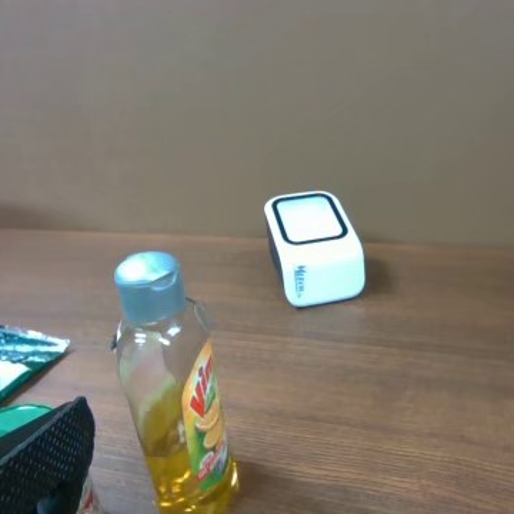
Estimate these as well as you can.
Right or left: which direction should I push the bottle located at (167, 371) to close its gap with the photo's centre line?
right
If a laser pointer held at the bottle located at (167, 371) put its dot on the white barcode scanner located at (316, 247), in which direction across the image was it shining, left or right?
right
